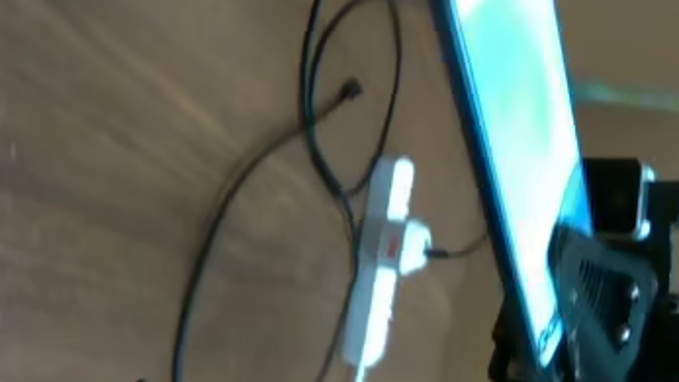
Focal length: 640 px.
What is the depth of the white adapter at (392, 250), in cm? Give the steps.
Real span ~ 20.8 cm
Edges: (374, 362), (408, 159)
Span in pixels = sqrt((408 - 374)**2 + (362 - 159)**2) = 206 px
Depth = focal length * real span / span in pixels = 640 * 20.8 / 206 = 64.6 cm
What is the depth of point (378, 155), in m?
0.622
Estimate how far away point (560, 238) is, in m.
0.245
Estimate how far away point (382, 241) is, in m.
0.601
